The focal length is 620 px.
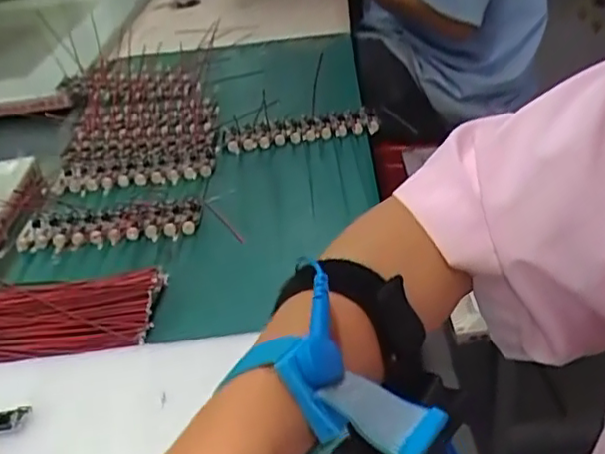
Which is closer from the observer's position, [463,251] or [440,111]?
[463,251]

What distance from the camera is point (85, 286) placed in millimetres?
444

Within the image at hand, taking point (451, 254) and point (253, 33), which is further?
point (253, 33)

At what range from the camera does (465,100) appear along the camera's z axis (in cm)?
108.7

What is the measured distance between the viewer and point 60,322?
0.430 metres

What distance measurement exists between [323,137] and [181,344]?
30.0 centimetres

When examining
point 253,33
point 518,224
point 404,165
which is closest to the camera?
point 518,224

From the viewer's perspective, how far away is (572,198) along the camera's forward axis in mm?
255

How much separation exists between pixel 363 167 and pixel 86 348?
11.77 inches

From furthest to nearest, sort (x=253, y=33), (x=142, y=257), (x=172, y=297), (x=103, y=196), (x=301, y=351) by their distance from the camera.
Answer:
1. (x=253, y=33)
2. (x=103, y=196)
3. (x=142, y=257)
4. (x=172, y=297)
5. (x=301, y=351)

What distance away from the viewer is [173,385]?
0.375 meters

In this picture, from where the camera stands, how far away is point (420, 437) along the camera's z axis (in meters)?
0.186

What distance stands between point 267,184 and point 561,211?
335mm

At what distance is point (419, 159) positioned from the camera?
110.9 cm

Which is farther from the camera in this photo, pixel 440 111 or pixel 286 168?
pixel 440 111

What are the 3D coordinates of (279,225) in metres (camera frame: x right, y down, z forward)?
(-0.020, -0.001, 0.517)

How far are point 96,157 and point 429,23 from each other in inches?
24.21

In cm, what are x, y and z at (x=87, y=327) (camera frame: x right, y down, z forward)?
(-14.8, 6.9, 42.5)

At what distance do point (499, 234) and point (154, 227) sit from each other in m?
0.329

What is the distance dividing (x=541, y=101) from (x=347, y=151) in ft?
1.075

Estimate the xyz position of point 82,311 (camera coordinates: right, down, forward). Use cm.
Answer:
(-15.4, 5.9, 43.2)

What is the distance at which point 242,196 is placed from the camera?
21.45 inches

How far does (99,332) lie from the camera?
1.387 feet
